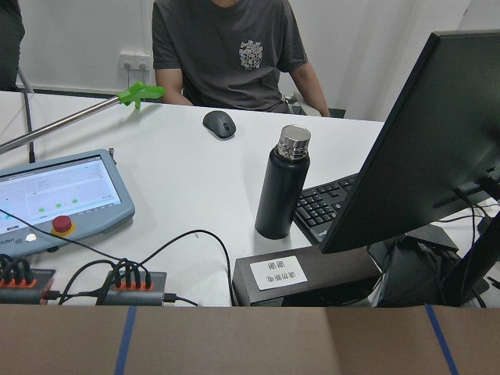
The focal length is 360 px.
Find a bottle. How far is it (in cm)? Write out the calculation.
Pixel: (289, 162)
Edges: (265, 176), (302, 187)
Size in pixels = sqrt((302 - 265)^2 + (187 - 176)^2) = 39 px
Actual size: about 6.6 cm
Depth = focal length * actual size / size in pixels = 360 * 6.6 / 39 = 60.9 cm
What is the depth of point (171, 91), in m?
1.16
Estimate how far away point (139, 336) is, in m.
0.42
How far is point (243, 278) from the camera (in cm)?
54.3
